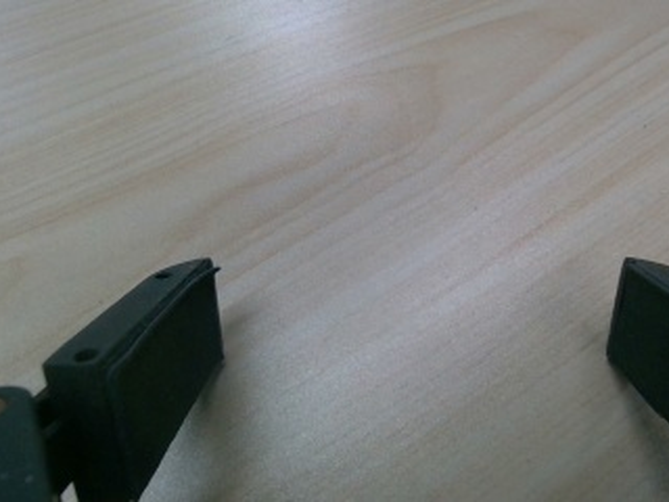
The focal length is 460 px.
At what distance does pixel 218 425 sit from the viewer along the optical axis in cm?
9.5

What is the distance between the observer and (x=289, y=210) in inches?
4.66

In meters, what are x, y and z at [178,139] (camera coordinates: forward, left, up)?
(0.132, 0.044, 0.032)

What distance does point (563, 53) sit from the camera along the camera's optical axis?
14.1cm

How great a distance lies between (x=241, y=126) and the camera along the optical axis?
13.3cm

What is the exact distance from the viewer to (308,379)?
0.10 meters

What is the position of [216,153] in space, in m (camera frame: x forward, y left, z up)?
(0.129, 0.033, 0.027)

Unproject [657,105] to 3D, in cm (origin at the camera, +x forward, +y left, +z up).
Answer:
(12.8, -9.7, 4.4)

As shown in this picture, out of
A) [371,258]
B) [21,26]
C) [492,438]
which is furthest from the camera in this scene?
[21,26]

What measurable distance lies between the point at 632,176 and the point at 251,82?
0.11m

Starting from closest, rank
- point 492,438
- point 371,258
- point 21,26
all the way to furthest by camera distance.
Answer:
point 492,438 → point 371,258 → point 21,26

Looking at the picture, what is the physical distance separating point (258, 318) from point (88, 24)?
0.413 ft

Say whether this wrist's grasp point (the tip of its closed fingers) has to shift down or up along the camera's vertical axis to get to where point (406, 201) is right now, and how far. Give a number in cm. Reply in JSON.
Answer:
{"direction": "up", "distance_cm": 2.0}

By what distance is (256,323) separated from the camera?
0.10 meters

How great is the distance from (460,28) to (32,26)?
0.474ft

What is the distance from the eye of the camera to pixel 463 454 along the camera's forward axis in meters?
0.09

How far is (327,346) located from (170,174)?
0.213 feet

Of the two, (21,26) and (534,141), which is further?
(21,26)

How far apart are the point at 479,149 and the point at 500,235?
0.03 metres

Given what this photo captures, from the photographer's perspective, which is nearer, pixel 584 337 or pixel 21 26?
pixel 584 337

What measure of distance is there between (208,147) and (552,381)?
10.6cm

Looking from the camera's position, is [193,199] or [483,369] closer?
[483,369]

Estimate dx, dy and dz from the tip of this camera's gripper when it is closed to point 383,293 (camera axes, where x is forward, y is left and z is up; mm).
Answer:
(-7, 7, -2)

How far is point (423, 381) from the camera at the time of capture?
0.314 ft

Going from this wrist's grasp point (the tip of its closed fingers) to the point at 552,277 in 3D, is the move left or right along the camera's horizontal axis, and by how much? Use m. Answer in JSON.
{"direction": "right", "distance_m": 0.034}

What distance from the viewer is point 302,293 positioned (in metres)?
0.11

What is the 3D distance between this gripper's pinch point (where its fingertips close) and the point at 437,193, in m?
0.03
